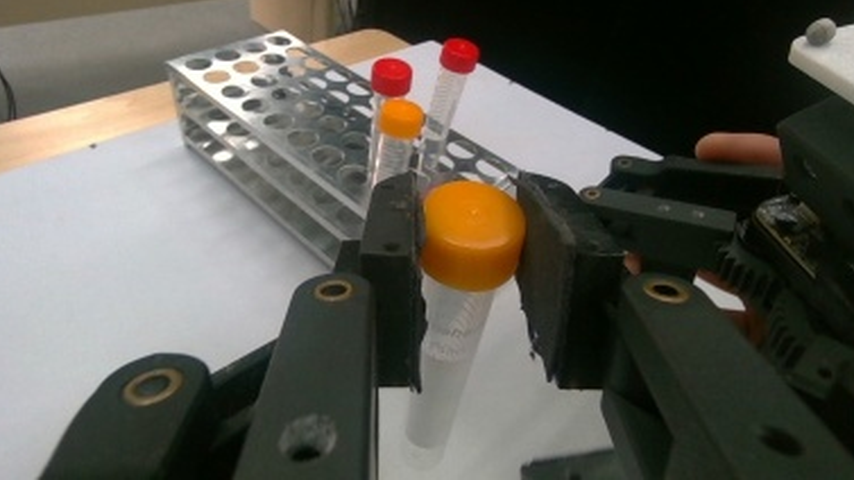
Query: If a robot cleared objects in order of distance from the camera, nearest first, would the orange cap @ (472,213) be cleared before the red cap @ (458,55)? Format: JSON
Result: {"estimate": "yes"}
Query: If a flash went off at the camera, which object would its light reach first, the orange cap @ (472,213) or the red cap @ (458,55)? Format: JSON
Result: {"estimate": "the orange cap"}
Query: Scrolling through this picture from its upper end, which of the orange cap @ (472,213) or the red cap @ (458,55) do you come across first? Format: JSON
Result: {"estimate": "the red cap"}
